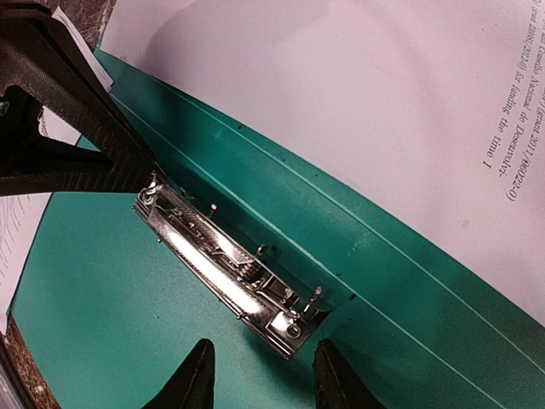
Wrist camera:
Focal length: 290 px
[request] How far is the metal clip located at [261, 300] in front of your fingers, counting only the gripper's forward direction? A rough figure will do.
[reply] It's 1 cm.
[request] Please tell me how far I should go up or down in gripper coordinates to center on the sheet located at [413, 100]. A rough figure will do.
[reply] Go 8 cm up.
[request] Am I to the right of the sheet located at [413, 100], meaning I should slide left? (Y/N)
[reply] N
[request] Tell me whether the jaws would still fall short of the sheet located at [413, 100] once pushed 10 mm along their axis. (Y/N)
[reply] Y
